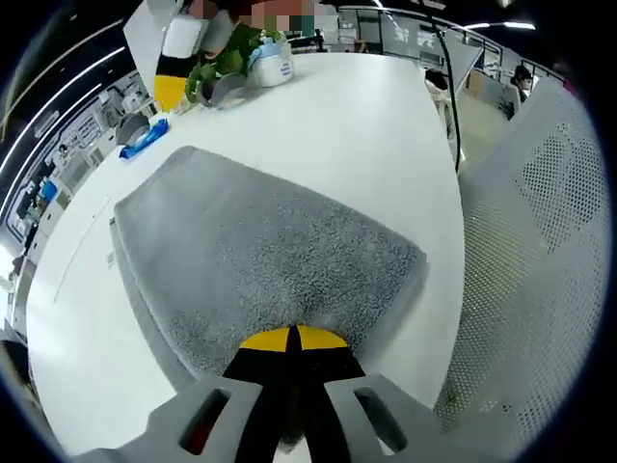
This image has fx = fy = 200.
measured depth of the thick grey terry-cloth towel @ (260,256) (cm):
14.4
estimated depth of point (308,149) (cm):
23.9
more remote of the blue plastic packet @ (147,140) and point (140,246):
blue plastic packet @ (147,140)
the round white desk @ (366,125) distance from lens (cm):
26.1
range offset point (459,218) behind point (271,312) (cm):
3.4
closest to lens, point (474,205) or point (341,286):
point (341,286)
